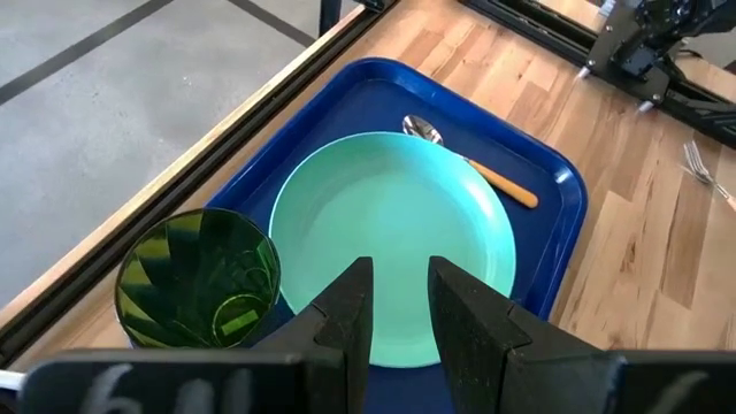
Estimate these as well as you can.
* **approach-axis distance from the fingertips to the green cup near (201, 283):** 15.5 cm
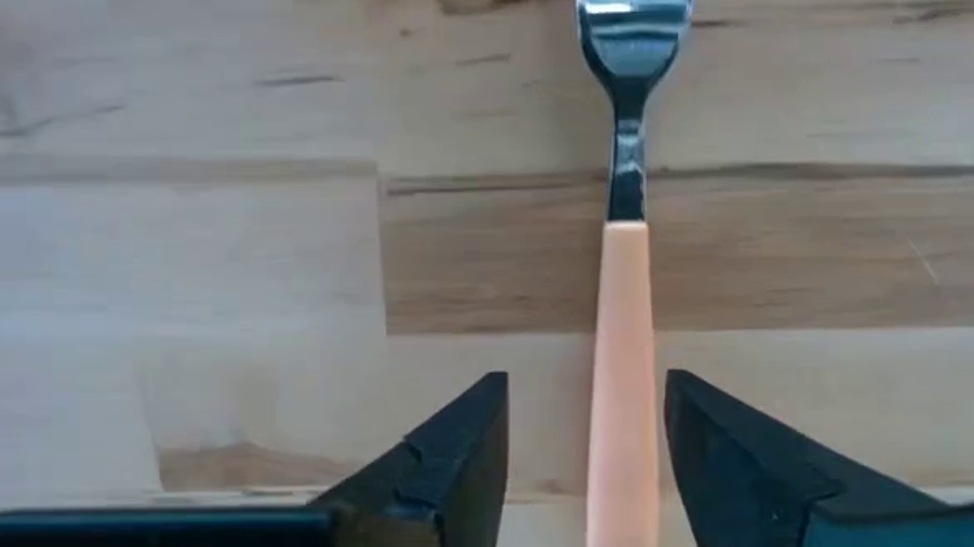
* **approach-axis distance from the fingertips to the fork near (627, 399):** 2.5 cm
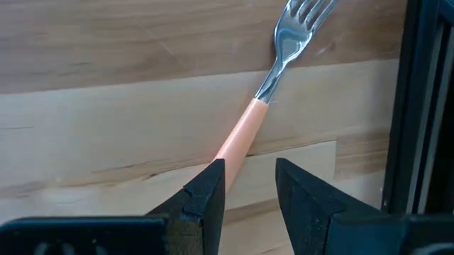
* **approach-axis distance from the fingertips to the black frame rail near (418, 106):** 6.8 cm
